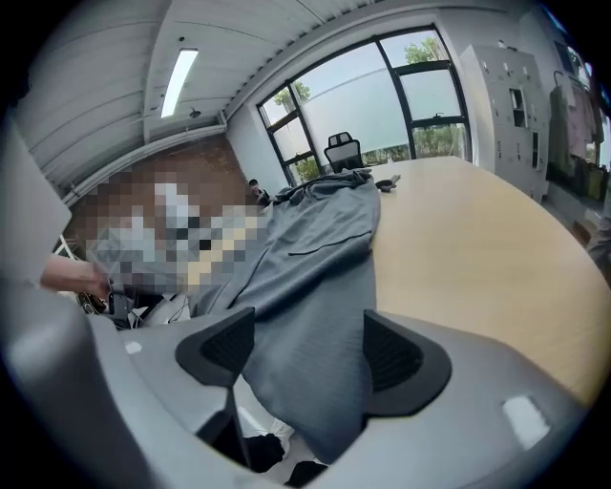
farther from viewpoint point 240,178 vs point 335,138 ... point 240,178
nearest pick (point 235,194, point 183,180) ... point 183,180
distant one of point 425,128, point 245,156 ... point 245,156
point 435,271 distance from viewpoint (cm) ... 13
